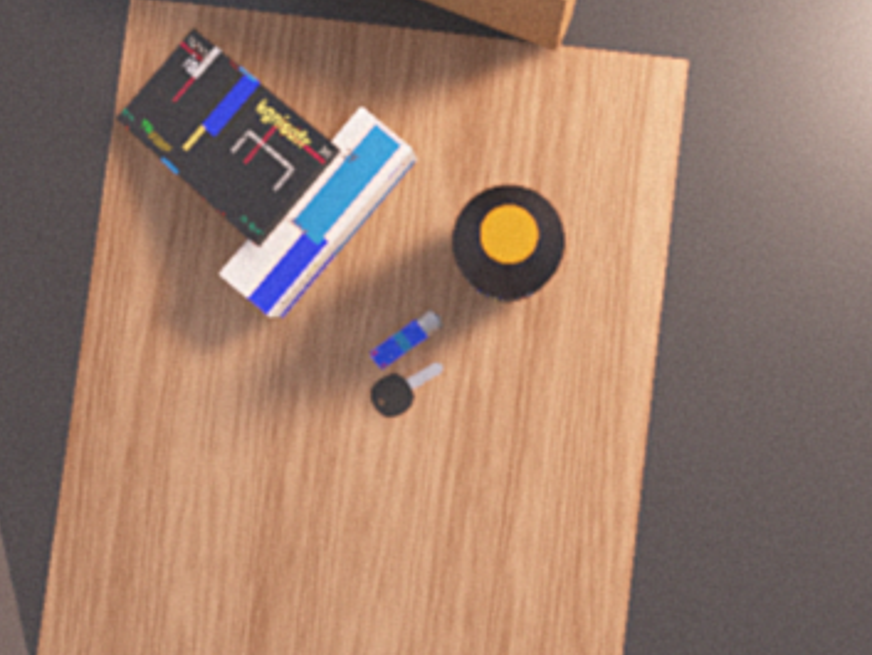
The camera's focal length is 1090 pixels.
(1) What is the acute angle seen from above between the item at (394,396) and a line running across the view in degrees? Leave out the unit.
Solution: 30
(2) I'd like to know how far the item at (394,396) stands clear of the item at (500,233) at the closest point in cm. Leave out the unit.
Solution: 5
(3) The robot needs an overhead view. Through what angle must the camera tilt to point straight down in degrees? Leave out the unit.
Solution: 3
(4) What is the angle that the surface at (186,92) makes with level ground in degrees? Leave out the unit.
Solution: 20
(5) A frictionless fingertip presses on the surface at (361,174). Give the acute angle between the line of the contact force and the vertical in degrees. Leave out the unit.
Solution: 0
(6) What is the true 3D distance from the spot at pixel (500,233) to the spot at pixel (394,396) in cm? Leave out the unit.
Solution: 19
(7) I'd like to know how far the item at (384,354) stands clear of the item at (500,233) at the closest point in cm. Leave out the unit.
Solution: 3
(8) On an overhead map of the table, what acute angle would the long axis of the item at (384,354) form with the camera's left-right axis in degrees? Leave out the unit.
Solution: 36
